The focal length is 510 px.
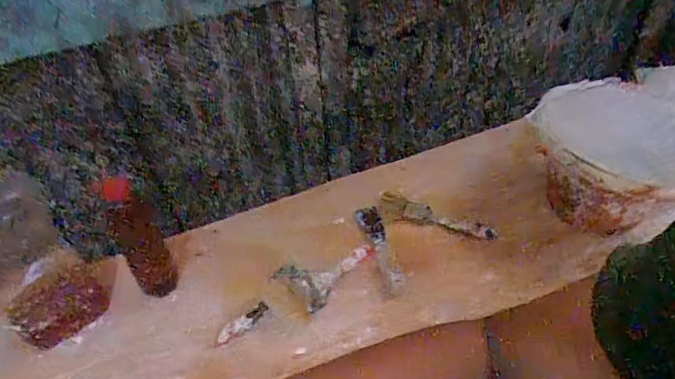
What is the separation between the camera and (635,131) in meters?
1.003

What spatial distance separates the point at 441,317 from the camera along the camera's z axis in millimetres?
743

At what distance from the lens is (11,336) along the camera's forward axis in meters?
0.690

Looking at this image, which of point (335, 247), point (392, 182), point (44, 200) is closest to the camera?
point (44, 200)

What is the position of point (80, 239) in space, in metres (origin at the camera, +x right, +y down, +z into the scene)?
(-0.365, 0.071, 0.719)

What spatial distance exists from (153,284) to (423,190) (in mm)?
490

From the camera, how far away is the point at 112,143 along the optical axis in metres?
0.786

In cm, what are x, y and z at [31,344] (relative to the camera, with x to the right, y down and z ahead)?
(-41.5, 20.9, 68.6)

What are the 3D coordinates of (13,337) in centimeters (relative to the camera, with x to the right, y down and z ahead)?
(-43.8, 20.0, 68.5)

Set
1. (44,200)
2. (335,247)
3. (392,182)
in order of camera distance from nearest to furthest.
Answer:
(44,200), (335,247), (392,182)

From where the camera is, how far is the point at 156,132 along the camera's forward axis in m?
0.799

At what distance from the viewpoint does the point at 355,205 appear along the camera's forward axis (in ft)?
2.908

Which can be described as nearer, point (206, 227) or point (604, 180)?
point (604, 180)

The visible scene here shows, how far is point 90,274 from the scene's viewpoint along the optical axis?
71.9 centimetres

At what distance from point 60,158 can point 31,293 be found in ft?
0.648

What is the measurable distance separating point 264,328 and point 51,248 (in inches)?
12.22

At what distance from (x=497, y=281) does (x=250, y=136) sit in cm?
46.1

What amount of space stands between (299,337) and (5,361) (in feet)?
1.326

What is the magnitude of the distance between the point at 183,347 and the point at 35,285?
21.2cm

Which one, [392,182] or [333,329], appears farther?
[392,182]

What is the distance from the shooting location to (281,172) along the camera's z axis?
922mm

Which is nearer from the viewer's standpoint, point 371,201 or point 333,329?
point 333,329

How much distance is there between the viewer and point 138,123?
0.771 metres
